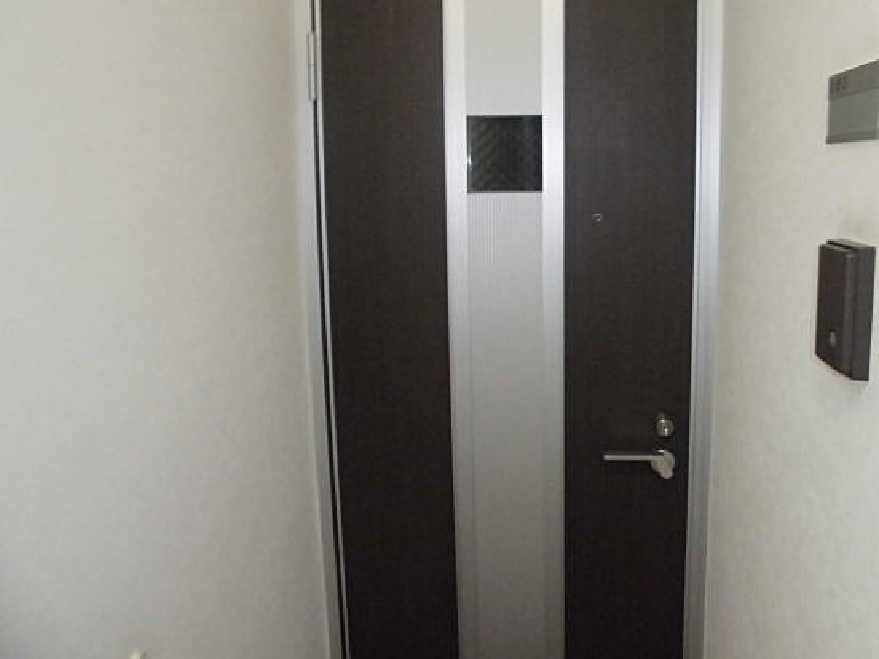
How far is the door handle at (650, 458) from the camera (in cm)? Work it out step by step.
Edges: (604, 452), (674, 473)
Physical size ≈ 15.7 cm
Apparent size = sqrt((674 - 604)^2 + (473 - 452)^2) = 73 px
Focal length ≈ 770 px
Depth = focal length * physical size / apparent size = 770 * 15.7 / 73 = 165.6 cm
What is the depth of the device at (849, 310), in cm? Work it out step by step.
Edges: (848, 239), (842, 376)
Physical size ≈ 15.4 cm
Apparent size = sqrt((848 - 842)^2 + (376 - 239)^2) = 137 px
Depth = focal length * physical size / apparent size = 770 * 15.4 / 137 = 86.6 cm
